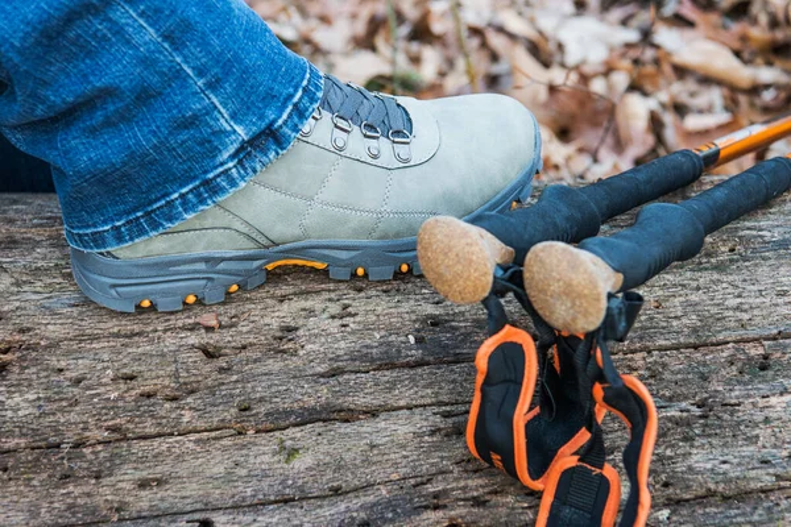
Query: Can you measure the jeans cuff located at (215, 178) to the gray leather hiking boot located at (332, 199)?
Result: Approximately 0.073 metres.
Query: Quick check: width of the gray leather hiking boot located at (332, 199)?
Result: Approximately 0.121 metres.
Query: How long is the gray leather hiking boot located at (332, 199), as best you can tell?
Result: Approximately 0.286 metres.
Query: I'd like the distance from the camera to the gray leather hiking boot located at (332, 199).
Result: Approximately 0.679 metres.
Query: How far does the rubber outsole located at (249, 266) extend at its longest?
Result: Approximately 0.273 metres.
